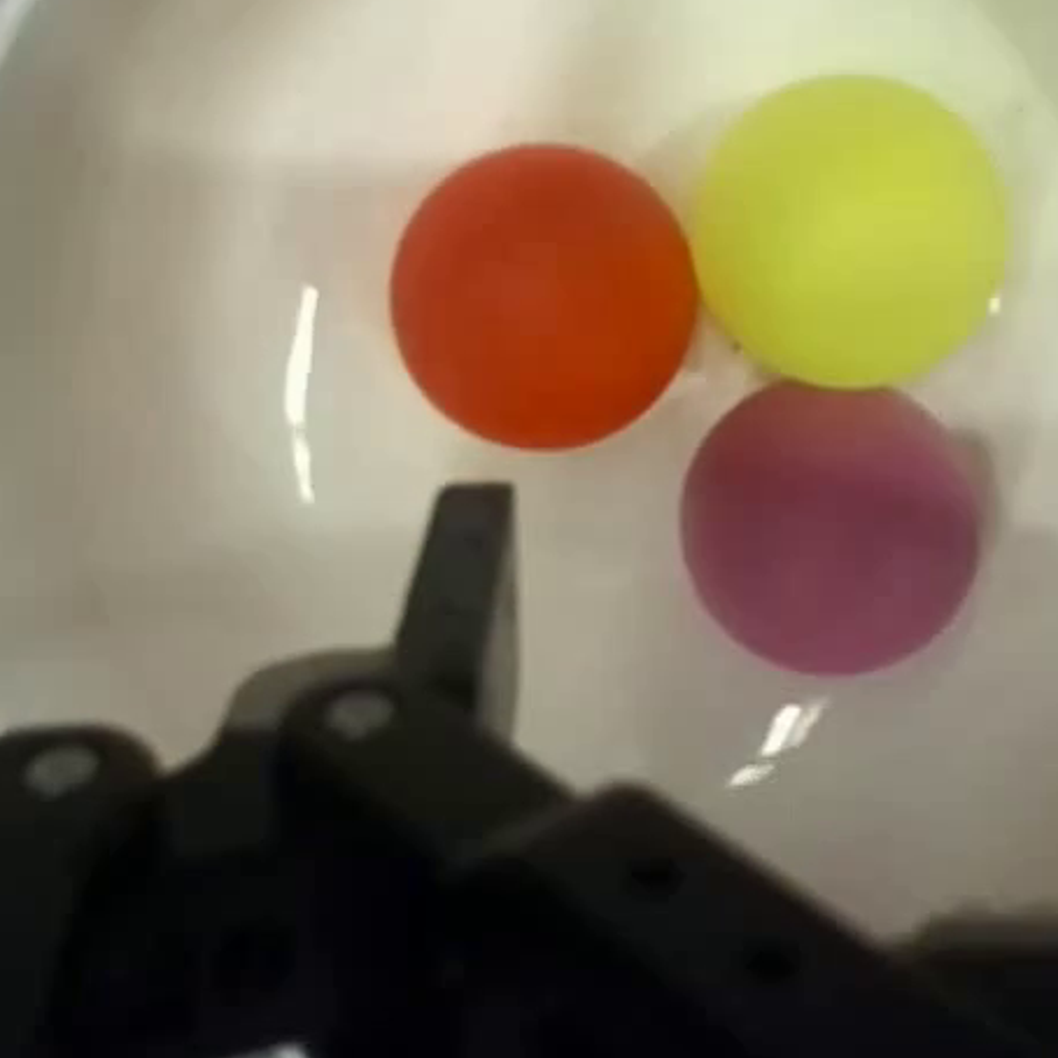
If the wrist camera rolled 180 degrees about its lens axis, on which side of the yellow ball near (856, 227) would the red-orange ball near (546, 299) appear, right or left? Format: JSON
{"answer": "right"}
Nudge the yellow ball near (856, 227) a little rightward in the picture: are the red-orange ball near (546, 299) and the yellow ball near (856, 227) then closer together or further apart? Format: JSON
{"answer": "further apart"}
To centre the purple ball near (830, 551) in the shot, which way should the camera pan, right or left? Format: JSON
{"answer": "right"}
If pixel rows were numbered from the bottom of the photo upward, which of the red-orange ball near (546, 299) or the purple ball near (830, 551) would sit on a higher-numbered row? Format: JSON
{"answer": "the red-orange ball"}
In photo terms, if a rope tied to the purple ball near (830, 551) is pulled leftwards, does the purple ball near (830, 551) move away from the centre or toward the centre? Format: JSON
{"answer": "toward the centre"}
